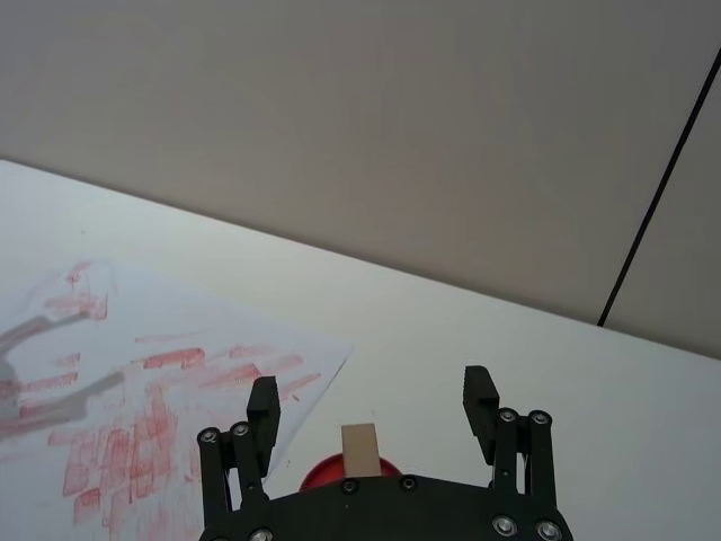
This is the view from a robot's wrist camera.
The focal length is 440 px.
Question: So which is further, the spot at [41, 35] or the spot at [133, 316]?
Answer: The spot at [41, 35]

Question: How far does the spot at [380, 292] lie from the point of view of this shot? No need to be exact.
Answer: About 39 cm

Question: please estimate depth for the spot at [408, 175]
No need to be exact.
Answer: About 41 cm

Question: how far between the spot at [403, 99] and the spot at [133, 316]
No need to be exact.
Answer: About 29 cm

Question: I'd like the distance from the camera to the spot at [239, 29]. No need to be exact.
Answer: About 40 cm

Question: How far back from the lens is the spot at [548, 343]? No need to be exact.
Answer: About 35 cm

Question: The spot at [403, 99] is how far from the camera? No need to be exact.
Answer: About 38 cm

